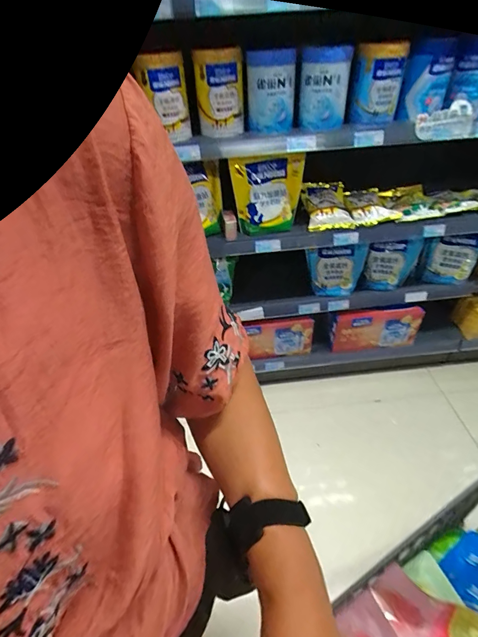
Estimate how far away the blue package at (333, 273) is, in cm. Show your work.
Endpoints: (305, 252), (368, 252)
True span ~ 24.3 cm
Span in the image = 368 - 305 = 63 px
Focal length ~ 350 px
Distance = focal length * true span / span in the image = 350 * 24.3 / 63 = 135.0 cm
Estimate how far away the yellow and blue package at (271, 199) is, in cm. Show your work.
Endpoints: (267, 155), (267, 233)
True span ~ 25.9 cm
Span in the image = 233 - 155 = 78 px
Distance = focal length * true span / span in the image = 350 * 25.9 / 78 = 116.2 cm
